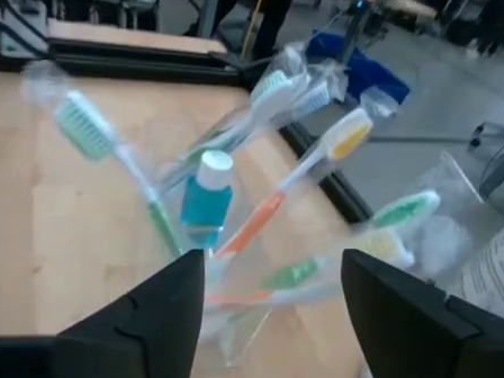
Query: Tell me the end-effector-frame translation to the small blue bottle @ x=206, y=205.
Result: 3.4 cm to the left, then 3.9 cm down, then 14.7 cm forward
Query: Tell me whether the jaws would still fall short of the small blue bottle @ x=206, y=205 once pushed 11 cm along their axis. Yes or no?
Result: Yes
